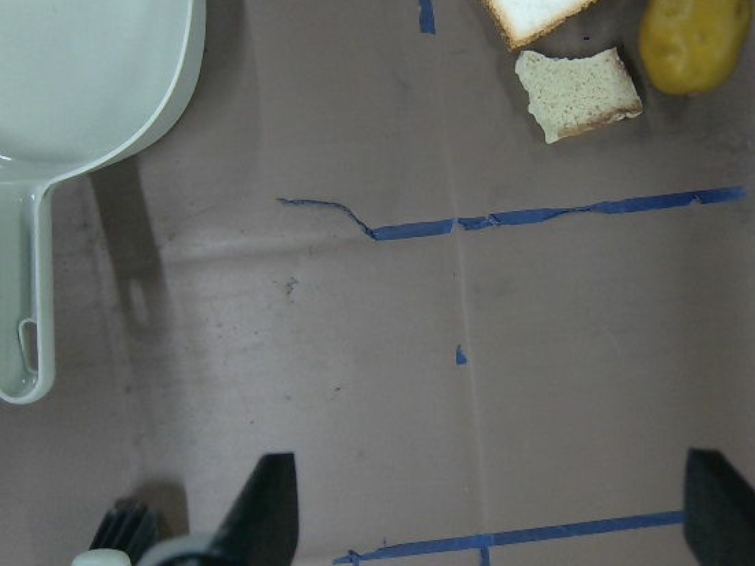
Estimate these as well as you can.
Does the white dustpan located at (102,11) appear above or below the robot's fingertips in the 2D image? above
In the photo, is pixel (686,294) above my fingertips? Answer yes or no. yes
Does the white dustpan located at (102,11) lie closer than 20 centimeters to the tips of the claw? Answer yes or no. no
